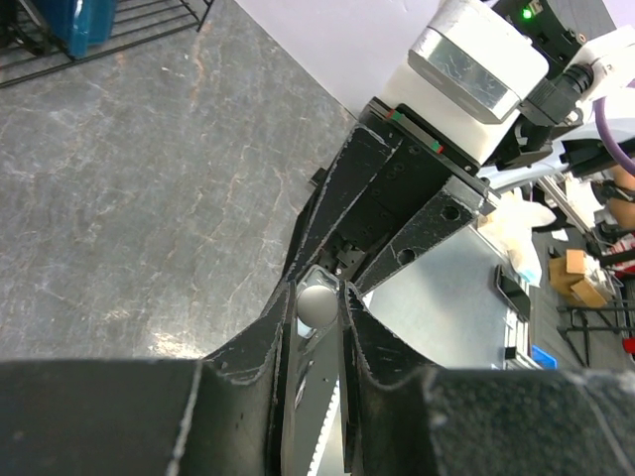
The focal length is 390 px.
nearer the camera? the surface at x=586, y=347 or the surface at x=337, y=27
Reply in plain English.
Looking at the surface at x=586, y=347 and the surface at x=337, y=27, the camera sits closer to the surface at x=337, y=27.
I'd like the distance from the camera to the surface at x=229, y=65. Reply in plain English.
The range from the camera to the surface at x=229, y=65 is 0.621 m.
please estimate depth for the surface at x=570, y=202
Reply in plain English.
From the lens, the surface at x=570, y=202 is about 1.301 m away.
whether the surface at x=271, y=119 is farther from the viewer than the surface at x=488, y=280
Write 1 for yes and 0 for no.
0
Tell me the distance from the camera to the surface at x=278, y=234. Reply in plain English.
The image puts the surface at x=278, y=234 at a depth of 0.573 m.
distance from the surface at x=278, y=234 to the surface at x=488, y=280? Reply in plain English.
The direct distance between the surface at x=278, y=234 and the surface at x=488, y=280 works out to 0.554 m.
